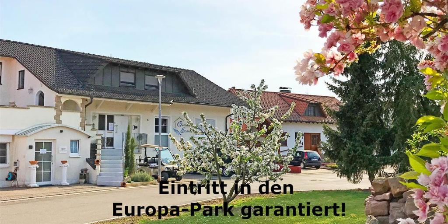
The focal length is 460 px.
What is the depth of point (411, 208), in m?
8.164
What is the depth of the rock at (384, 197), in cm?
924.2
